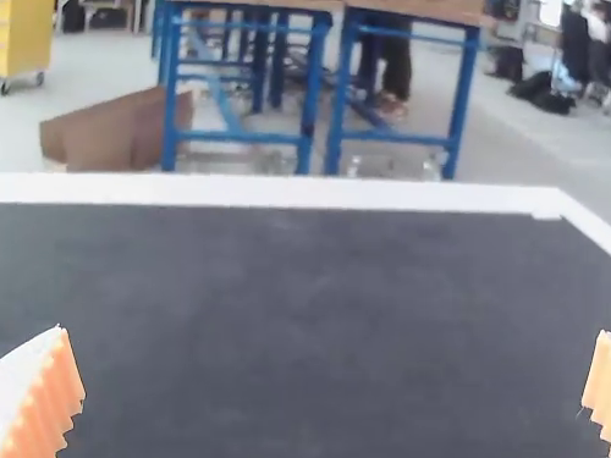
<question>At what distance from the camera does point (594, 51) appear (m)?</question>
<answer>3.873</answer>
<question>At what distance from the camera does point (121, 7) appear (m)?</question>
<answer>4.701</answer>
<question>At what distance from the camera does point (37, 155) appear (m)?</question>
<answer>2.514</answer>
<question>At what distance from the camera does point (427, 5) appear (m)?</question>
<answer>2.359</answer>
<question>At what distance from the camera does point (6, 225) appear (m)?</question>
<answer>0.813</answer>
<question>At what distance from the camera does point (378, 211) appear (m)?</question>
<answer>1.014</answer>
